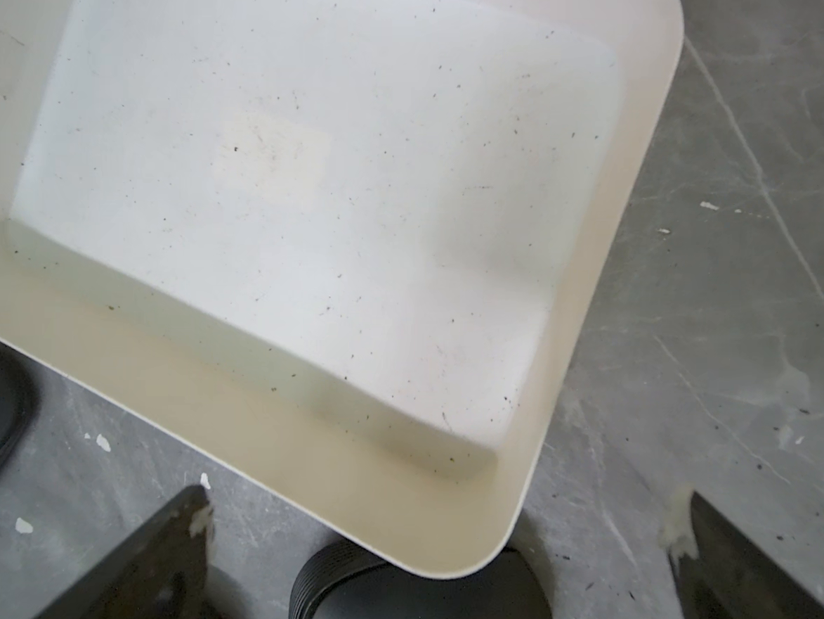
lateral/vertical alignment correction for the black mouse at (366, 610)
(Unit: cm) -> left 2 centimeters, then down 9 centimeters
How far off is the black mouse at (366, 610) from whoever took this picture? (Unit: cm) -> 16 centimeters
